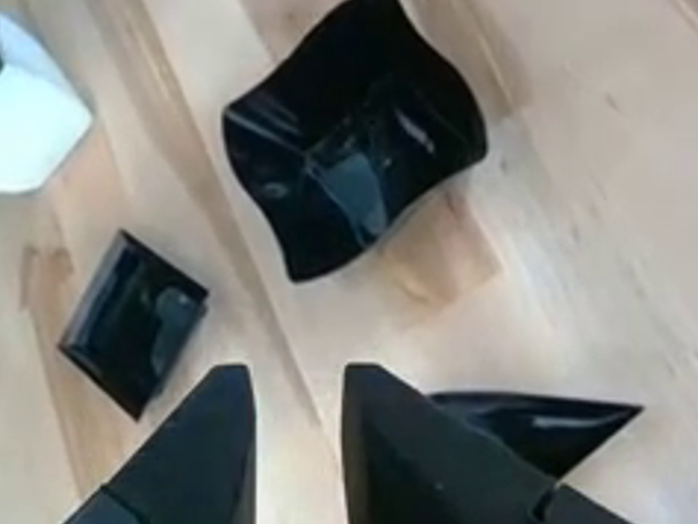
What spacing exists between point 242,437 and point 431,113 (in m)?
0.258

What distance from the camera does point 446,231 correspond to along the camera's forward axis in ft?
1.159

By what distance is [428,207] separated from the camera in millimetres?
359

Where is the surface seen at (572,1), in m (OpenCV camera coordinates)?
(0.078, -0.092, 0.348)

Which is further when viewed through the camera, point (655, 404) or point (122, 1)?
point (122, 1)

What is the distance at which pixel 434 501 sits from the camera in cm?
7.7

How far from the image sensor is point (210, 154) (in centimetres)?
41.9

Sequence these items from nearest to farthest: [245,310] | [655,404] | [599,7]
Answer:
[655,404]
[599,7]
[245,310]

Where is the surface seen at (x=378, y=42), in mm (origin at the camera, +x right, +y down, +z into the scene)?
(10, -81, 354)

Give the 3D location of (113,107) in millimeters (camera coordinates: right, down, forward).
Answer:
(-116, -76, 457)

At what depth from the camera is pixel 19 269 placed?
0.467 meters

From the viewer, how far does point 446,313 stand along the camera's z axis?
34.6 cm

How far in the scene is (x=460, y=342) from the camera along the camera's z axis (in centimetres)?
34.1

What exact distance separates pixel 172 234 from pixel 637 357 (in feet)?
0.669

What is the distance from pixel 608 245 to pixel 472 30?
0.326 ft

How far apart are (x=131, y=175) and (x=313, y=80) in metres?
0.119

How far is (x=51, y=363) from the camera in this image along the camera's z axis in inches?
17.29

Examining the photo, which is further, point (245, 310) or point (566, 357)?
point (245, 310)

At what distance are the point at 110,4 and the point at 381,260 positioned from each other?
0.712ft

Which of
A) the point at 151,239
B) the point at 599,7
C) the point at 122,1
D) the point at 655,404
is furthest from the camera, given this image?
the point at 122,1

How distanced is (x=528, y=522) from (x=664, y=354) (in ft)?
0.821

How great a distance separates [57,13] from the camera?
0.497m

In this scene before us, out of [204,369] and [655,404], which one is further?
[204,369]
